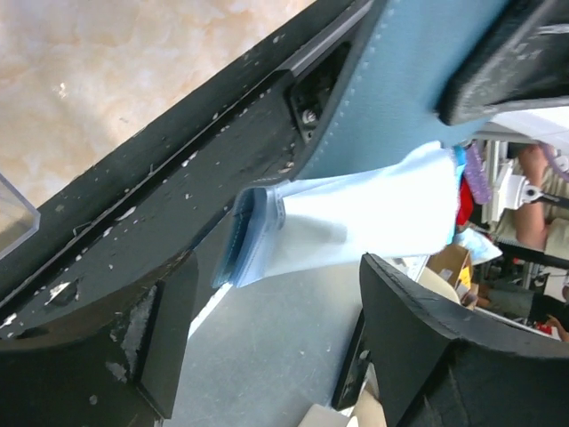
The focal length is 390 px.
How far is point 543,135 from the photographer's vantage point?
0.390 metres

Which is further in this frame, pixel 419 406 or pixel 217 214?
pixel 217 214

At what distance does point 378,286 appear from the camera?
12.0 centimetres

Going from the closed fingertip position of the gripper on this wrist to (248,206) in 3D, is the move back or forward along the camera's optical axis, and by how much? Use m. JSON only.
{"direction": "back", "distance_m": 0.020}

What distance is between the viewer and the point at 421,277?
1446mm

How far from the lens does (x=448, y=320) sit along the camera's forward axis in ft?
0.271

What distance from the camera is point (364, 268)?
0.139 m

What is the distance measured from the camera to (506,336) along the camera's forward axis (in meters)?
0.072

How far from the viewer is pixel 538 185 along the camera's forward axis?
1.322m

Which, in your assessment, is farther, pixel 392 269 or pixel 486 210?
pixel 486 210

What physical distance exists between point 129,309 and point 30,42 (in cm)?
18.4

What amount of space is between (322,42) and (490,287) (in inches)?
193.27

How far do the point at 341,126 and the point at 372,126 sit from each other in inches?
0.47

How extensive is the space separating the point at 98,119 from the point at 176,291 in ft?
0.530

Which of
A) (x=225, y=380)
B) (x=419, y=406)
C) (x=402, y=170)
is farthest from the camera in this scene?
(x=225, y=380)

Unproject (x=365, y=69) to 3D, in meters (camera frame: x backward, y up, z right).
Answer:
(-0.078, 0.029, 0.017)

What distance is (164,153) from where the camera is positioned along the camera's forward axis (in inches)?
11.70

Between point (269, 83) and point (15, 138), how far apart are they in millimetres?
219

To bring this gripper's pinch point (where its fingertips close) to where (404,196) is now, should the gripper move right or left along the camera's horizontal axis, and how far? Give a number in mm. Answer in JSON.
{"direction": "right", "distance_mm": 51}

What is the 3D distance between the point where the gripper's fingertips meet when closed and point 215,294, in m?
0.209

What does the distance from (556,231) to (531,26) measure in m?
1.535

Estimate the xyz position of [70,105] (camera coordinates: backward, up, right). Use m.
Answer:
(-0.218, 0.063, -0.124)

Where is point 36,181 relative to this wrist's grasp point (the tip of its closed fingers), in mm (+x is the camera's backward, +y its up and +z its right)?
(-62, 37, -136)

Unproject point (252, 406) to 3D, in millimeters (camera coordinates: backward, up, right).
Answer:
(-425, -214, -35)

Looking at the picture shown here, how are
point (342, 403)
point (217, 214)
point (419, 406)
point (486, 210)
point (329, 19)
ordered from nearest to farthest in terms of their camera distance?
point (419, 406) → point (217, 214) → point (329, 19) → point (342, 403) → point (486, 210)

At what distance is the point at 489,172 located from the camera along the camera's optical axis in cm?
120.8
